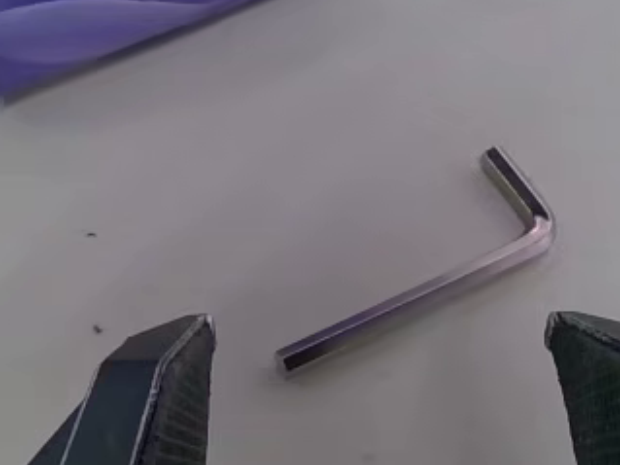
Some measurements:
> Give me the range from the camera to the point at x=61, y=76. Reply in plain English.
The point at x=61, y=76 has a depth from the camera of 17.9 cm.
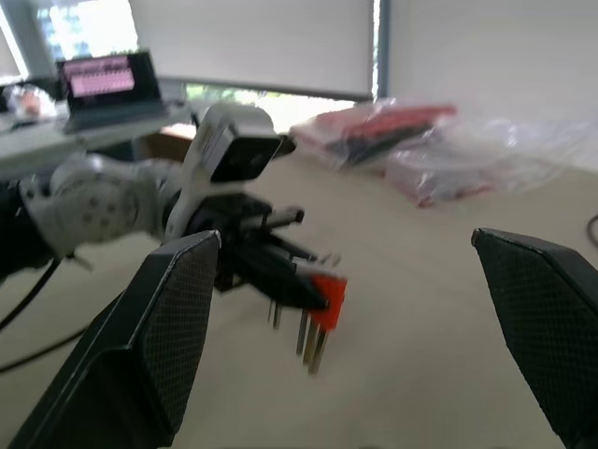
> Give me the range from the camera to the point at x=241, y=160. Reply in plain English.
The point at x=241, y=160 has a depth from the camera of 24.0 cm.
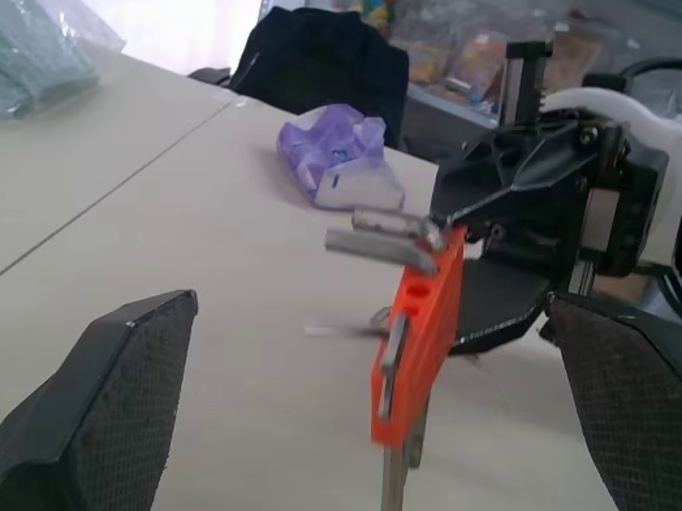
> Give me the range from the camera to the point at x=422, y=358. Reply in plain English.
The point at x=422, y=358 has a depth from the camera of 9.4 cm.
